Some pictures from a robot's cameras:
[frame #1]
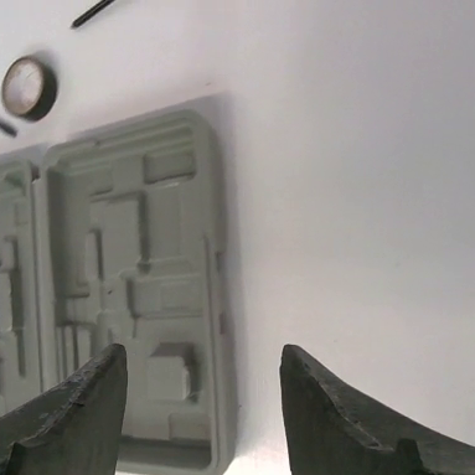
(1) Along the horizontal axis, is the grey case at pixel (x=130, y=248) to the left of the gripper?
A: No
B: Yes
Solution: B
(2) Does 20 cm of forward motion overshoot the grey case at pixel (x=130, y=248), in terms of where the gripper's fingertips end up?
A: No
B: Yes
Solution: B
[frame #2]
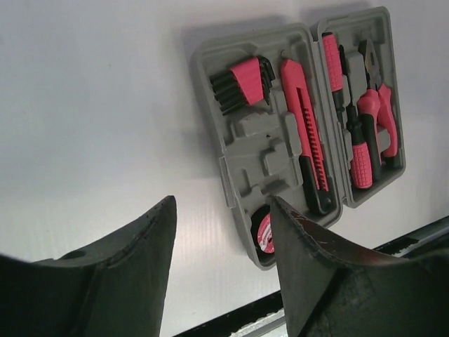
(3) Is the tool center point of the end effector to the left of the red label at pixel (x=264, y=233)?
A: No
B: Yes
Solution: B
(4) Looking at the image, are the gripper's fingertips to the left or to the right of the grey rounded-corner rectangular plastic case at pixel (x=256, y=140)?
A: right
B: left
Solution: B
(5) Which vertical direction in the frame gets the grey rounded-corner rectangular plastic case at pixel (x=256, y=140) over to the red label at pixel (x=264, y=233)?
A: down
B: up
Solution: A
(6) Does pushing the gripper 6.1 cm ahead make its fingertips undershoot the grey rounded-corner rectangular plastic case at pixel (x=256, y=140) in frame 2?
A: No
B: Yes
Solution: B
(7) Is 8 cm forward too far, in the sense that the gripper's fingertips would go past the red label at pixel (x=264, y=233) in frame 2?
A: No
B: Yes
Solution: B
